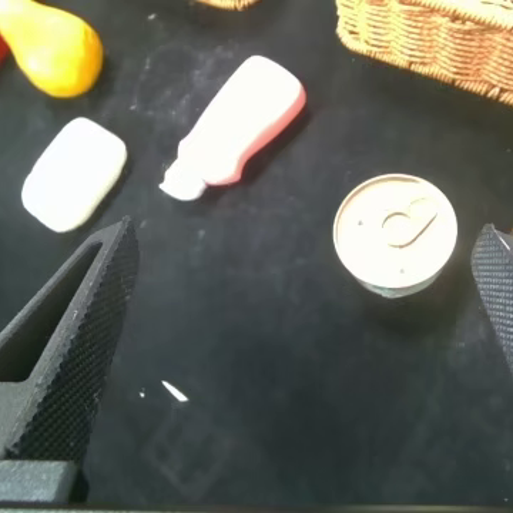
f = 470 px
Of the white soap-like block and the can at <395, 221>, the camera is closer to the can.
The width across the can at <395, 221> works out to 67mm.
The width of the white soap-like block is 89mm.
